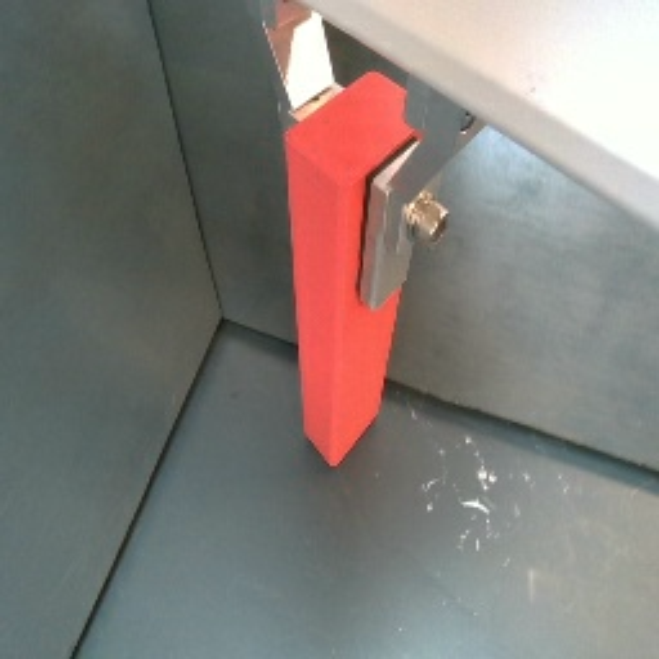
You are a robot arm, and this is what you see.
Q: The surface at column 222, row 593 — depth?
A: around 0.204 m
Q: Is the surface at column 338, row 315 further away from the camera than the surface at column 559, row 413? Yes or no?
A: no
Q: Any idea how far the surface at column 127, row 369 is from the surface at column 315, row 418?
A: around 0.106 m
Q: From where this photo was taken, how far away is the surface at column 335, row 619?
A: around 0.199 m
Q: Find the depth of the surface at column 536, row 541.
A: around 0.214 m
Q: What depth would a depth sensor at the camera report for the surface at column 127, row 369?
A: around 0.222 m
